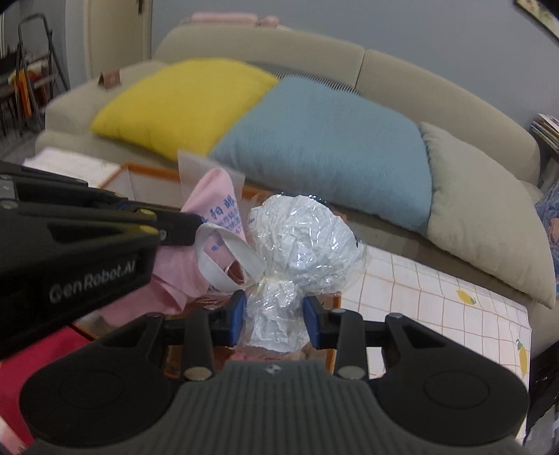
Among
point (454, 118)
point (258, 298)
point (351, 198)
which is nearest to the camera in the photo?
point (258, 298)

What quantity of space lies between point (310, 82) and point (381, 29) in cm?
62.4

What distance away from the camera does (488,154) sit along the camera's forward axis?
29.81 inches

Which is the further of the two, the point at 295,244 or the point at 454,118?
the point at 454,118

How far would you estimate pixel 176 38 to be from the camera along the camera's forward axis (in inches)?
35.25

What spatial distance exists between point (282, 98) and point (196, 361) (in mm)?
553

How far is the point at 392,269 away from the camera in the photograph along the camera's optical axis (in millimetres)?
372

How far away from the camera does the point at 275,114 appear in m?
0.46

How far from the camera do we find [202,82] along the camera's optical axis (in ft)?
1.71

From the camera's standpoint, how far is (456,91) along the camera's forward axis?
0.73 m

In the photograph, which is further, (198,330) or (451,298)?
(451,298)

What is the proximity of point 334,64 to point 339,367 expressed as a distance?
1037 millimetres

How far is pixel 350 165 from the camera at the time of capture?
1.309ft

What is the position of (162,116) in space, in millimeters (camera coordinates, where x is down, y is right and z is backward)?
(-238, -225, -450)

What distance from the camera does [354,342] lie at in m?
0.07

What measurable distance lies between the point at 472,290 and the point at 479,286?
1.28 inches

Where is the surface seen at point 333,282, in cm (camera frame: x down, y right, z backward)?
(2.5, 3.2, -14.1)

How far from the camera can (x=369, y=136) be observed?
17.75 inches

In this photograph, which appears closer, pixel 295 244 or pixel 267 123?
pixel 295 244

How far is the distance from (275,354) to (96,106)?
0.89 meters

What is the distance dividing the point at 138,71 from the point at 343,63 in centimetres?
80.4

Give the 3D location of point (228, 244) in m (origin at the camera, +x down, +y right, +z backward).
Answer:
(0.005, -0.027, -0.148)

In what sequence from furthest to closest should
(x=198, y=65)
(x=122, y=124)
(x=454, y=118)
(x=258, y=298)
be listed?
(x=454, y=118)
(x=198, y=65)
(x=122, y=124)
(x=258, y=298)
